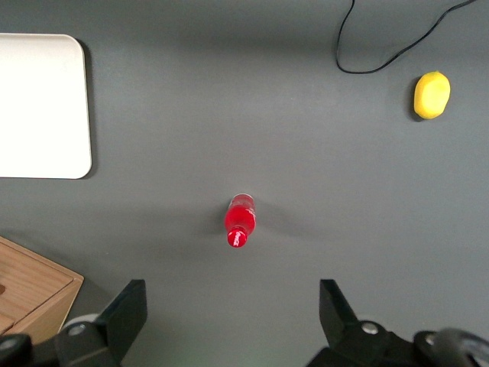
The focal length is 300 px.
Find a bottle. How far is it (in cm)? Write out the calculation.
Location: (240, 219)
Edges: (225, 220), (255, 220)
Span in the image = 255 − 225 = 30 px
Real span ≈ 5.0 cm
Distance from the camera = focal length × real span / span in the image = 300 × 5.0 / 30 = 50.0 cm
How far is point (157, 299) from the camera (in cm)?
64.2
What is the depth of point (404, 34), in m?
0.547
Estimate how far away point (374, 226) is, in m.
0.612
